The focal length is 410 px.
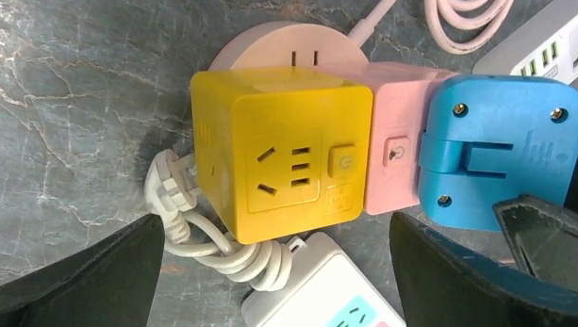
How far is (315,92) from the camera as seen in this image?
148 millimetres

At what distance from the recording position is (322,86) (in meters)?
0.154

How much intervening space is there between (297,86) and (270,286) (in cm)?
14.0

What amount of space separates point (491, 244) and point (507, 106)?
275 mm

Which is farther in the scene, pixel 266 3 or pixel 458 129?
pixel 266 3

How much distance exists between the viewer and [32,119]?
0.187m

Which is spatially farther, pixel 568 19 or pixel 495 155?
pixel 568 19

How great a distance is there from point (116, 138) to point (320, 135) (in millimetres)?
113

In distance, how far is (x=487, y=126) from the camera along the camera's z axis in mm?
161

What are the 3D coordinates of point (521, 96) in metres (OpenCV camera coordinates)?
(0.088, -0.025, 0.156)

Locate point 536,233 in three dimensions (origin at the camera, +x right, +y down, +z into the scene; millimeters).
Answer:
(87, 25, 144)

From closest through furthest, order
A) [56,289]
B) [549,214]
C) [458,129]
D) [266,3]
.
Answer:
1. [56,289]
2. [549,214]
3. [458,129]
4. [266,3]

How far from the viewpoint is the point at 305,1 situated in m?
0.229

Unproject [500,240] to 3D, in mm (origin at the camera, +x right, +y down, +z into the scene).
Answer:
(203, 75, 394)

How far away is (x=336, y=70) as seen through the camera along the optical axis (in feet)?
0.625

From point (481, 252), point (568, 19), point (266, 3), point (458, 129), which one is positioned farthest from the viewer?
point (481, 252)

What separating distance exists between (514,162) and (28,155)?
0.712 ft

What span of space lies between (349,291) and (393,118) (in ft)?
0.498

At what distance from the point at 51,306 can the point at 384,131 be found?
0.132 metres

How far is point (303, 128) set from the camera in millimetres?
151

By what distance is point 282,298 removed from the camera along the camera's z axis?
0.832ft

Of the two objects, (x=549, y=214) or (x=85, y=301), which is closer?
(x=85, y=301)

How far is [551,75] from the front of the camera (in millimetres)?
297
